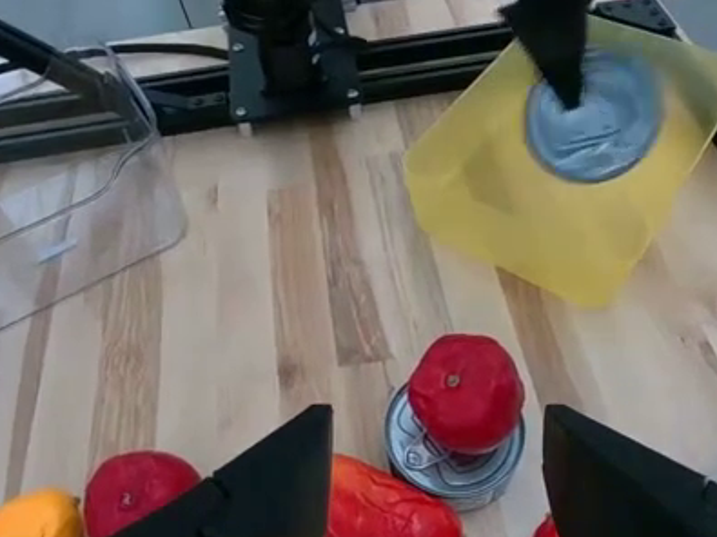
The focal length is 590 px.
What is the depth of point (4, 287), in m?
0.436
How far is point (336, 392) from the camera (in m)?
0.417
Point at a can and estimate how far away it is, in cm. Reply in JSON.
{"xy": [467, 479], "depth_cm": 34.9}
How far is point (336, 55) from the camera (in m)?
0.579
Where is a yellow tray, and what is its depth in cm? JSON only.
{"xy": [523, 233], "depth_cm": 41.3}
